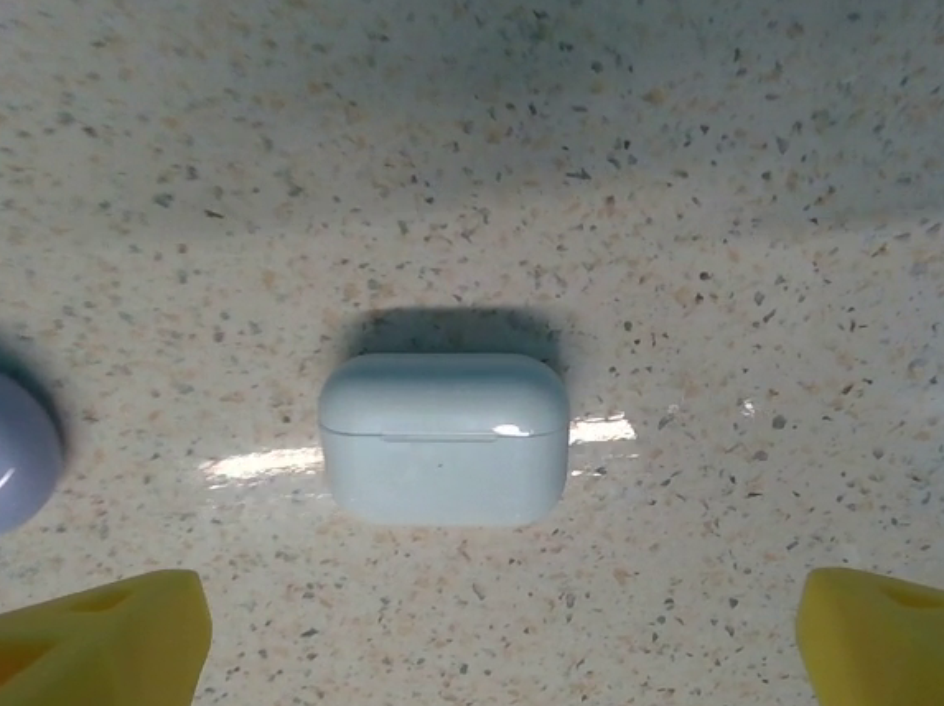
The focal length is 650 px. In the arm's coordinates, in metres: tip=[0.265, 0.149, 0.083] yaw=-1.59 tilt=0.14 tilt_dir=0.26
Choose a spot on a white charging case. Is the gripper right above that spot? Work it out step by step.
White charging case: pixel (432, 438)
Where the gripper would land: (508, 434)
Offset right in the image: about -0.017 m
Offset up in the image: about 0.000 m
Image right, in the arm's axes = (cos(yaw), sin(yaw)) = (cos(-1.59), sin(-1.59)) = (-0.019, -1.000)
Image up, in the arm's axes = (-sin(yaw), cos(yaw)) = (1.000, -0.019)
Move = offset right * image right + offset up * image up = -0.017 * (-0.019, -1.000) + 0.000 * (1.000, -0.019) = (0.000, 0.017) m
Target = tip + move = (0.265, 0.149) + (0.000, 0.017) = (0.265, 0.166) m
Distance to move = sqrt(0.000^2 + 0.017^2) = 0.017 m
Lined up (within 0.02 m)? 0.017 < 0.02, so yes
